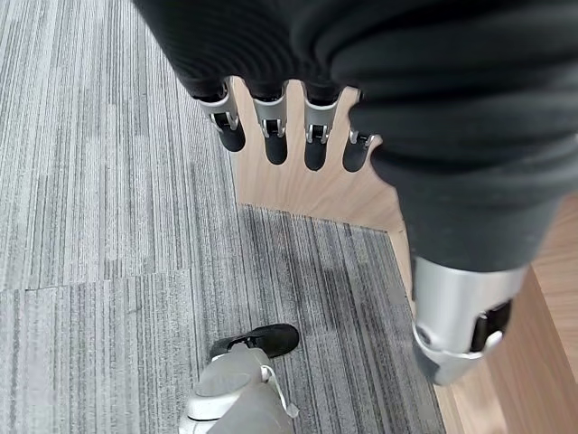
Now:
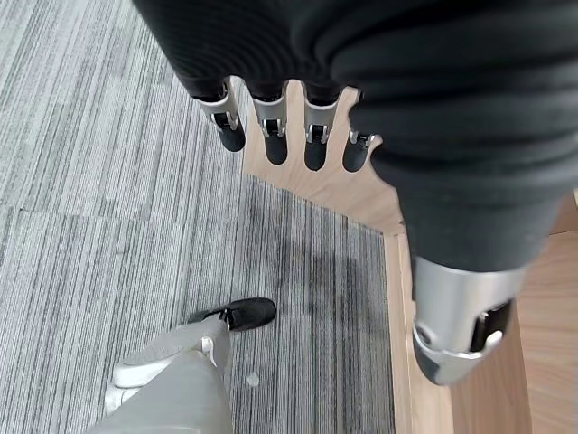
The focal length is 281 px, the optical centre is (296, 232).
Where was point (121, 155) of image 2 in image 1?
[114, 213]
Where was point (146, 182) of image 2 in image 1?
[144, 234]
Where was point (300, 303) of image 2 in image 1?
[321, 320]
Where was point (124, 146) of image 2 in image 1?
[115, 204]
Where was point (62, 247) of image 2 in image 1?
[75, 318]
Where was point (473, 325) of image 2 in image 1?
on the gripper
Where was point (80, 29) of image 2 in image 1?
[48, 98]
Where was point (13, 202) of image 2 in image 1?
[17, 284]
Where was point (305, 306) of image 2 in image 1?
[328, 323]
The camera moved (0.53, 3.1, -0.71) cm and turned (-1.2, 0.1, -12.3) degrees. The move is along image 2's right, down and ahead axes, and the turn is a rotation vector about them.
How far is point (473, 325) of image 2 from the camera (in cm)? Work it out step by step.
In image 1: it moves with the camera, so can't triangulate
Depth ~ 7.1 cm
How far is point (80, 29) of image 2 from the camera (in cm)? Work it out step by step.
In image 1: (48, 98)
Lens distortion: small
Without the rotation = (48, 98) rotated by (1.2, -0.1, 12.3) degrees = (79, 40)
Parallax in y = 40 - 29 = 11 px
Pixels from centre = 40 - 232 = -192 px
Depth = (focal length * move down - pixels from centre * move ahead) / parallax = (281 * 3.1 - (-192) * (-0.71)) / 11 = (871.1 - 136.32) / 11 = 734.78 / 11 = 66.8 cm
